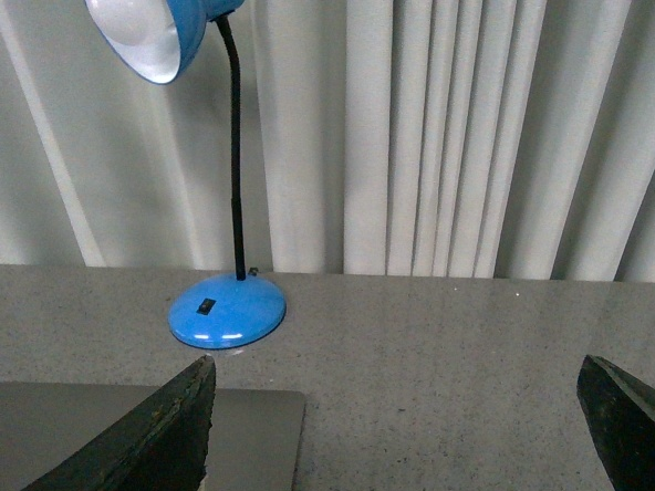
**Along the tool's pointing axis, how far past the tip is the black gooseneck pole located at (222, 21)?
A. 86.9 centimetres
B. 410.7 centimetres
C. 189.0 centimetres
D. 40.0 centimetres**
D.

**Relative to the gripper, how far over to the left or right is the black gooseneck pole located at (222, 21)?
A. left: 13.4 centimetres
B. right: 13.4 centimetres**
A.

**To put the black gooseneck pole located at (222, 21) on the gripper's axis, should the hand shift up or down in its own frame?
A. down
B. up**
B.

